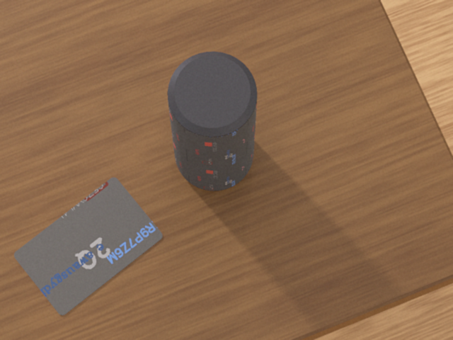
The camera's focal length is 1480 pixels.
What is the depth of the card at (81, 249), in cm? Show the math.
Physical size ≈ 8.6 cm
Endpoints: (36, 285), (139, 205)
Apparent size = √((139 - 36)² + (285 - 205)²) = 130 px
Distance from the camera = focal length × physical size / apparent size = 1480 × 8.6 / 130 = 97.9 cm
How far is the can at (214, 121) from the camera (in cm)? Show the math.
Physical size ≈ 5.1 cm
Endpoints: (170, 121), (255, 121)
Apparent size = 255 - 170 = 85 px
Distance from the camera = focal length × physical size / apparent size = 1480 × 5.1 / 85 = 88.8 cm
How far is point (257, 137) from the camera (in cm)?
100.2
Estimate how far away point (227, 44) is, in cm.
102.0
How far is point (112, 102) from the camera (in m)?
1.01
